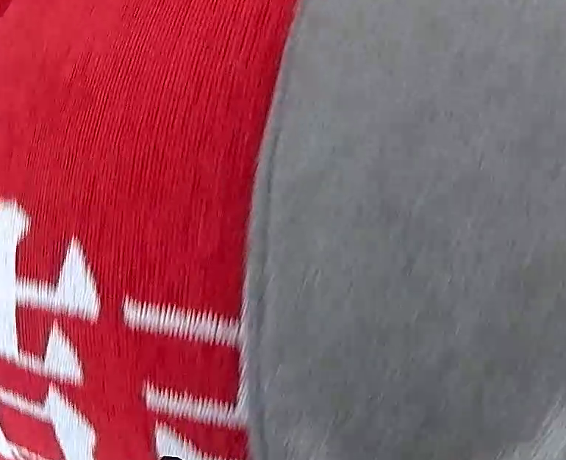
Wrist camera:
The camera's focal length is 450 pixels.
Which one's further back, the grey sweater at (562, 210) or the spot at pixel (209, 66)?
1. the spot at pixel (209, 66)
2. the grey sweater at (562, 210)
1
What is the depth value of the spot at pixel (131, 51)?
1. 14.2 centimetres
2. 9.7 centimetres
1
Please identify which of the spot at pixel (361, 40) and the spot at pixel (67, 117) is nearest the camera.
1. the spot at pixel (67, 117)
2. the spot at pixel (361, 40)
2
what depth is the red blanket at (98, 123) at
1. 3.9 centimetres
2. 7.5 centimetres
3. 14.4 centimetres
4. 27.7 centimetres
3
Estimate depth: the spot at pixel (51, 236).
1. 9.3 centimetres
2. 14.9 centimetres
2
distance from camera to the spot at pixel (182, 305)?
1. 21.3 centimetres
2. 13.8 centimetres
2
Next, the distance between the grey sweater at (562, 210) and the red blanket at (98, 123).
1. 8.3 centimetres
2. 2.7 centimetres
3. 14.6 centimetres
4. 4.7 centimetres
3
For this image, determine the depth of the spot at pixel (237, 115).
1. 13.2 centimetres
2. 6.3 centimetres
1
